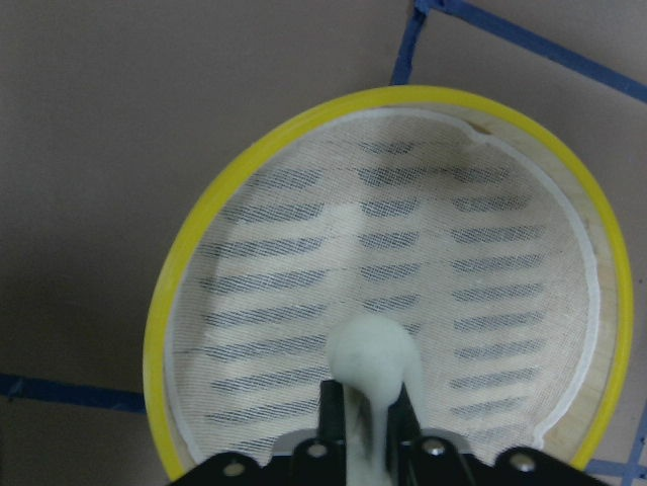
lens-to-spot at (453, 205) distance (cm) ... 23
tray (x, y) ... (454, 252)
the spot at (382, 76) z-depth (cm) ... 24
